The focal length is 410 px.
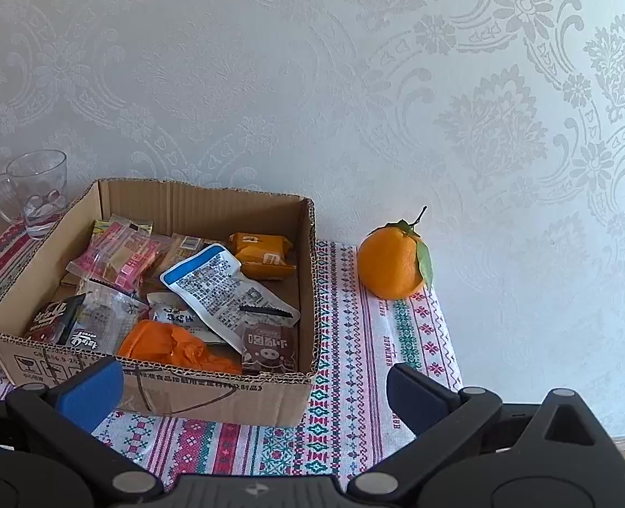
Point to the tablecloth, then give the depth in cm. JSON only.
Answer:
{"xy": [353, 331], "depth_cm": 41.2}

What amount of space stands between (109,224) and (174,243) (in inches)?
3.26

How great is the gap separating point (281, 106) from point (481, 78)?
236mm

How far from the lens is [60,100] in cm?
41.7

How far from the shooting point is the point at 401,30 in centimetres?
39.1

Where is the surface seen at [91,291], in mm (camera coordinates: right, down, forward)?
(-193, 32, 324)

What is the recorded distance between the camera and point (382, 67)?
1.363 feet

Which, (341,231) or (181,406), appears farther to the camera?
(341,231)

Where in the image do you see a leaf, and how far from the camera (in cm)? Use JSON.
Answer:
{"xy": [424, 262], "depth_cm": 43.5}

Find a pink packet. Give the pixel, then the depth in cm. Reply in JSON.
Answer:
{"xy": [120, 258], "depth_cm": 35.7}

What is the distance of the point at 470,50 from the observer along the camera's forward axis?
1.315 ft

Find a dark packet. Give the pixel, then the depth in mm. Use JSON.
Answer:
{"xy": [52, 320], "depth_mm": 288}

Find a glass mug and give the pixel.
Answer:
(35, 192)

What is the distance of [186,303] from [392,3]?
371mm

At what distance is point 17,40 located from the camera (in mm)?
365

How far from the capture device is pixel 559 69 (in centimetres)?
40.3

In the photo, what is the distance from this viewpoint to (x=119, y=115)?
435 mm

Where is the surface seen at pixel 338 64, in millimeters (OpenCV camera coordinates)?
(33, -204, 414)

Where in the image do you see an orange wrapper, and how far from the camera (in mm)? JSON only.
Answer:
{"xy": [176, 344], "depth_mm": 304}

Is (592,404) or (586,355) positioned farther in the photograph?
(592,404)

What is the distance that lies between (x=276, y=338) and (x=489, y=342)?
1.474 feet

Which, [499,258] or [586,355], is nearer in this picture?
[499,258]

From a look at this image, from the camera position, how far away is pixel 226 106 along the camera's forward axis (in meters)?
0.44
